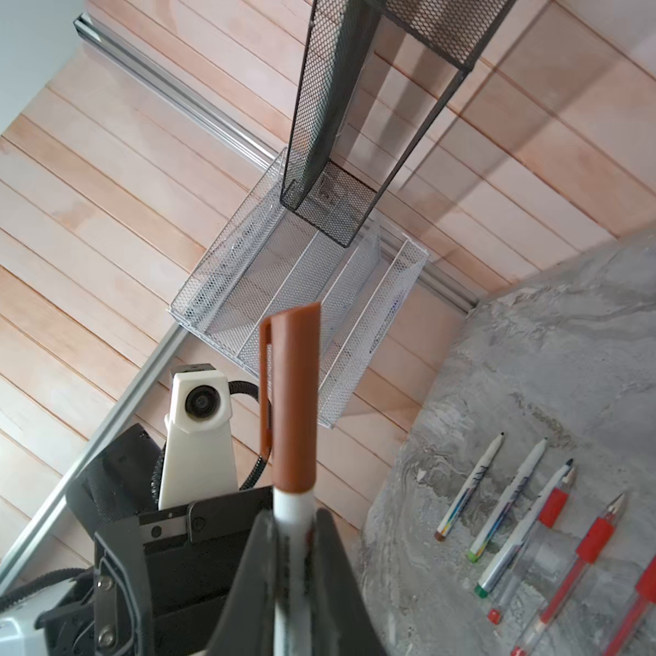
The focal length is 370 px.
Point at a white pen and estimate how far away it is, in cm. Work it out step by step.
Location: (510, 495)
Opposite edges: (469, 559), (545, 440)
Size in the image = √((545 − 469)² + (559 − 440)²) = 141 px
Real size ≈ 13.1 cm
Depth = focal length × real size / size in the image = 370 × 13.1 / 141 = 34.4 cm
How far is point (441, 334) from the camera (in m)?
0.725
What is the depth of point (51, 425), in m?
0.631
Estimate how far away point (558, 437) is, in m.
0.347
